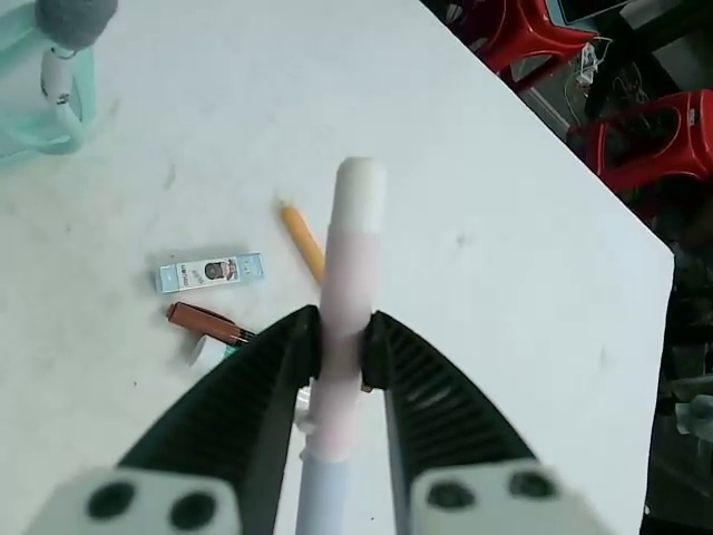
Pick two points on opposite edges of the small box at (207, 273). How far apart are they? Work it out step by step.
True size ≈ 6.3 cm
Endpoints: (157, 280), (262, 266)
Size in the image = sqrt((262 - 157)^2 + (280 - 266)^2) = 106 px
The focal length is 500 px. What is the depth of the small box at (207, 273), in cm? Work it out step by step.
Distance from the camera = focal length * true size / size in the image = 500 * 6.3 / 106 = 29.7 cm
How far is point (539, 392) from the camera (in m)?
0.44
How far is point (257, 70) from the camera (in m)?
0.35
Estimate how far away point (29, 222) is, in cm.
26.0
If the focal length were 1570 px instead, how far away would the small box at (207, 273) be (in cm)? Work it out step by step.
Distance from the camera = focal length * true size / size in the image = 1570 * 6.3 / 106 = 93.3 cm
